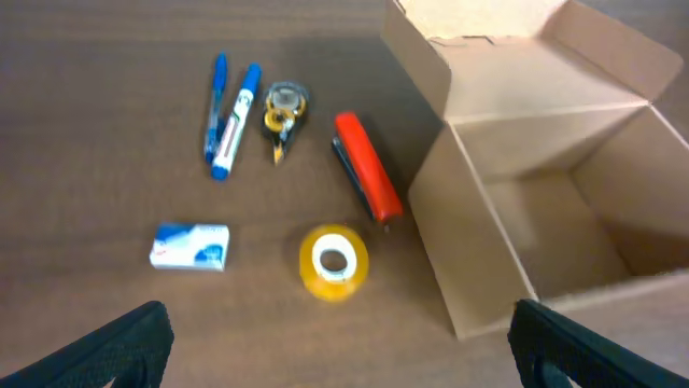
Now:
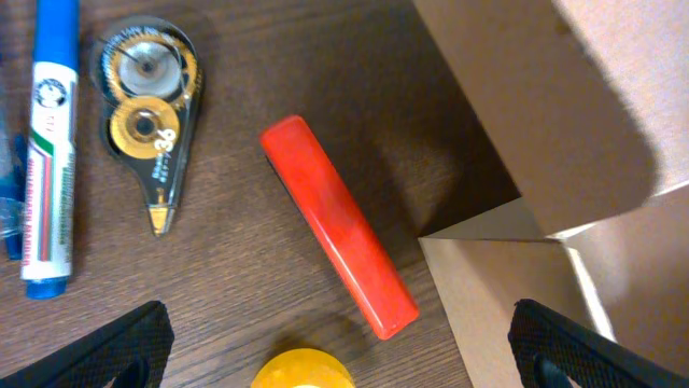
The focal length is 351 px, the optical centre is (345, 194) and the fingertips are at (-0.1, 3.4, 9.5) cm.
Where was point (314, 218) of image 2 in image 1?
[354, 150]
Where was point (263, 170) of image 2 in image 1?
[328, 150]
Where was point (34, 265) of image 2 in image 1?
[221, 158]
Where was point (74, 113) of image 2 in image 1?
[250, 110]
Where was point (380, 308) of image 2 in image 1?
[381, 199]
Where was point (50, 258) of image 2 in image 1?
[227, 156]
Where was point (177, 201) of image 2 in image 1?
[286, 152]
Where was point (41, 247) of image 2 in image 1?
[226, 151]
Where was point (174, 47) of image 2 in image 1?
[297, 93]
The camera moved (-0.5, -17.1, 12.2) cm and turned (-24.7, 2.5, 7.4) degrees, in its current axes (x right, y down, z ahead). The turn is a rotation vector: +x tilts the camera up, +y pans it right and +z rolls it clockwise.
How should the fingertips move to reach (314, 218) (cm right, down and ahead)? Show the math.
In image 1: (354, 150)
Lens distortion: small
With the camera's turn undone = (354, 150) rotated by (24.7, -2.5, -7.4) degrees = (321, -23)
Parallax in y = -23 - 218 = -241 px
Pixels from centre = -23 - 194 = -217 px
Depth = (focal length · move down - pixels from centre · move ahead) / parallax = (351 · (-17.1) - (-217) · 12.2) / (-241) = (-6002.1 - (-2647.4)) / (-241) = -3354.7 / (-241) = 13.9 cm
Right of the camera = (x - centre x) · depth / focal length = (314 - 345) · 13.9 / 351 = -1.2 cm
Down from the camera = (y - centre y) · depth / focal length = (218 - 194) · 13.9 / 351 = 1.0 cm
Offset = (right, down, depth) - fingertips = (-1.2, 1.0, 13.9) - (-0.1, 3.4, 9.5) = (-1.1, -2.4, 4.4) cm
Between the fingers? no
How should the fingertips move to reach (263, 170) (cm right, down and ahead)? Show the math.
In image 1: (328, 150)
Lens distortion: small
With the camera's turn undone = (328, 150) rotated by (24.7, -2.5, -7.4) degrees = (291, -20)
Parallax in y = -20 - 170 = -190 px
Pixels from centre = -20 - 194 = -214 px
Depth = (focal length · move down - pixels from centre · move ahead) / parallax = (351 · (-17.1) - (-214) · 12.2) / (-190) = (-6002.1 - (-2610.8)) / (-190) = -3391.3 / (-190) = 17.8 cm
Right of the camera = (x - centre x) · depth / focal length = (263 - 345) · 17.8 / 351 = -4.2 cm
Down from the camera = (y - centre y) · depth / focal length = (170 - 194) · 17.8 / 351 = -1.2 cm
Offset = (right, down, depth) - fingertips = (-4.2, -1.2, 17.8) - (-0.1, 3.4, 9.5) = (-4.1, -4.6, 8.3) cm
Between the fingers? no
